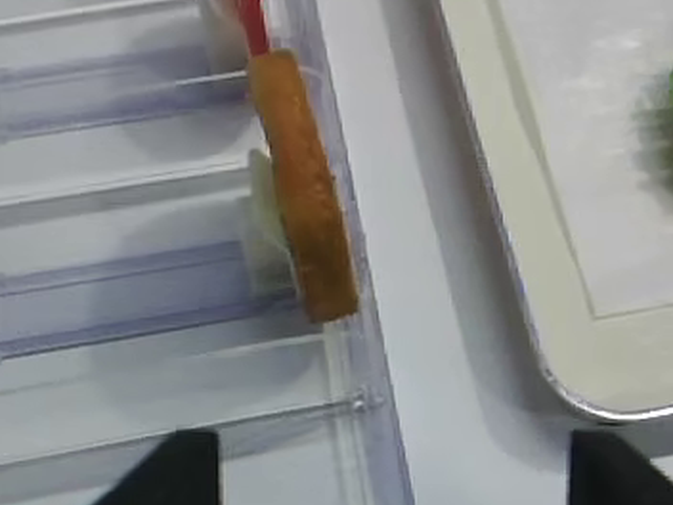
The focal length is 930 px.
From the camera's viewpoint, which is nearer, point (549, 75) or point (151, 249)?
point (151, 249)

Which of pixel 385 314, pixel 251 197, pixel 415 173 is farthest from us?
pixel 415 173

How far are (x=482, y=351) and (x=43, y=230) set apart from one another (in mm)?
193

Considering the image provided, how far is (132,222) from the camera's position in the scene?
407 mm

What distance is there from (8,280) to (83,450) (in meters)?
0.085

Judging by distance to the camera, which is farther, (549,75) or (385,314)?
(549,75)

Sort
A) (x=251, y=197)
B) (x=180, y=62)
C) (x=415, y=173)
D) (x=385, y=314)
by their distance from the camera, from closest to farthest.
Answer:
(x=251, y=197) < (x=385, y=314) < (x=415, y=173) < (x=180, y=62)

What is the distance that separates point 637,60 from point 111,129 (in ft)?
0.801

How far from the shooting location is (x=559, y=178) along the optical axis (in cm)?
40.2

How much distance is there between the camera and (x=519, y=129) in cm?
42.0

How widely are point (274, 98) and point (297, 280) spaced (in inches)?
2.40

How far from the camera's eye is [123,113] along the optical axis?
1.441 feet

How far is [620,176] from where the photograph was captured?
40.1 cm

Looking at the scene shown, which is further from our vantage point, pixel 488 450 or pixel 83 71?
pixel 83 71

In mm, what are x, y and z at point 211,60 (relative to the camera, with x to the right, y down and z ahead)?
(-57, -89, 440)

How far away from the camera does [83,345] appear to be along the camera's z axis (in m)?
0.377

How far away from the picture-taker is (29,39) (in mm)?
467

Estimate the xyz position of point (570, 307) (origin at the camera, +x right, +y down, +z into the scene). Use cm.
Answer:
(9.4, 2.2, 36.9)

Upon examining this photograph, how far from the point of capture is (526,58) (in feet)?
1.437

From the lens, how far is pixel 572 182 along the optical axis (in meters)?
0.400

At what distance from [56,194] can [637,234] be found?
25.0cm

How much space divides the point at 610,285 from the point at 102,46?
0.867ft

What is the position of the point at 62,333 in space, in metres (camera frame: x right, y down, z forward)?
(-0.109, 0.033, 0.381)
